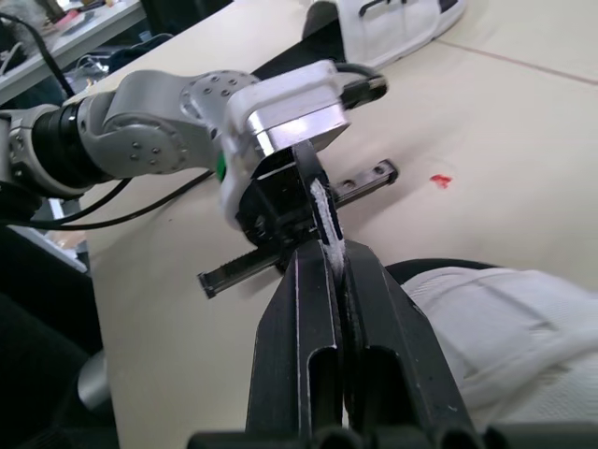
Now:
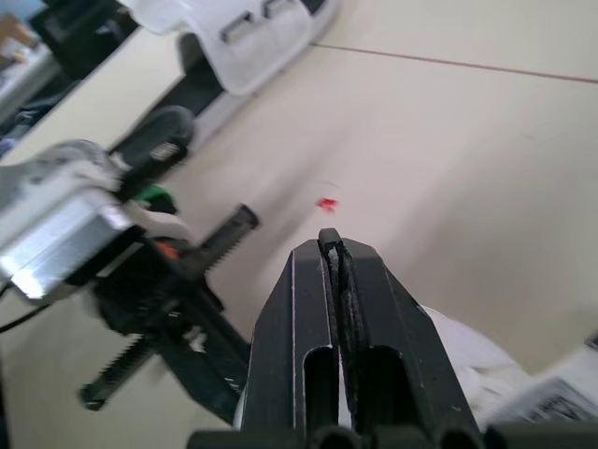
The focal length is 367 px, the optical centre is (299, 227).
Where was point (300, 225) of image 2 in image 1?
[410, 193]
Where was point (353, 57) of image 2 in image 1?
[474, 58]
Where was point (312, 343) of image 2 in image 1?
on the gripper
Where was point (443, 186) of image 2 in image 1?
[561, 184]
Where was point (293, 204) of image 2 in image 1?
[404, 174]
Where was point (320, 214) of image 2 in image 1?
[432, 187]
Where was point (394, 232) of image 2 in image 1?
[508, 214]
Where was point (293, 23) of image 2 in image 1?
[424, 15]
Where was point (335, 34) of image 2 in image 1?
[456, 34]
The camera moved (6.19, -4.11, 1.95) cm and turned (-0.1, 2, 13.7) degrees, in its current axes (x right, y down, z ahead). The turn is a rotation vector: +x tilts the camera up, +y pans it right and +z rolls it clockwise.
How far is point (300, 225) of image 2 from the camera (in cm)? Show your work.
In image 1: (410, 193)
Lens distortion: small
Without the rotation = (410, 193) rotated by (0.1, -2, -13.7) degrees = (385, 169)
Disparity in x = 385 − 300 = 85 px
Pixels from centre = 385 − 299 = 86 px
Depth = (focal length × move right − pixels from centre × move ahead) / disparity = (367 × 6.19 − 86 × 1.95) / 85 = (2271.73 − 167.7) / 85 = 2104.03 / 85 = 24.8 cm
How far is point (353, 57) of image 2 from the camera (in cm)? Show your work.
In image 1: (474, 58)
Lens distortion: small
Without the rotation = (474, 58) rotated by (0.1, -2, -13.7) degrees = (415, 25)
Disparity in x = 415 − 353 = 62 px
Pixels from centre = 415 − 299 = 116 px
Depth = (focal length × move right − pixels from centre × move ahead) / disparity = (367 × 6.19 − 116 × 1.95) / 62 = (2271.73 − 226.2) / 62 = 2045.53 / 62 = 33.0 cm
